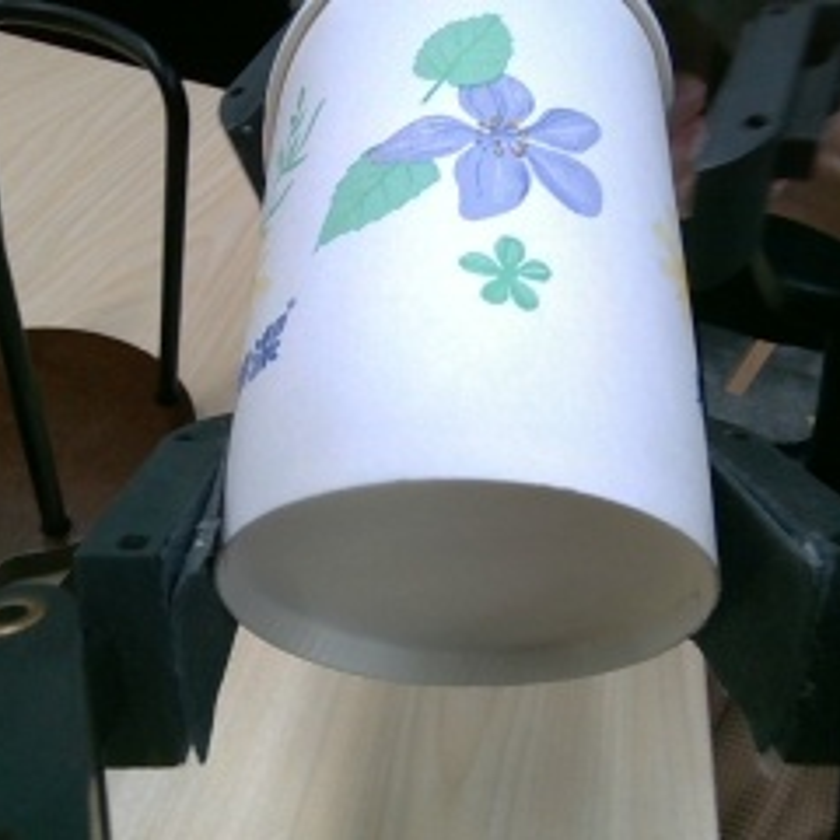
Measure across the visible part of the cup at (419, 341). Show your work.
Real size ≈ 4.4 cm
Edges: (246, 341), (691, 341)
Size in pixels = 691 - 246 = 445 px
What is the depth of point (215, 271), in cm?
35.5
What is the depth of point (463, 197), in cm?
7.1
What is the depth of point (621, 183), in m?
0.076
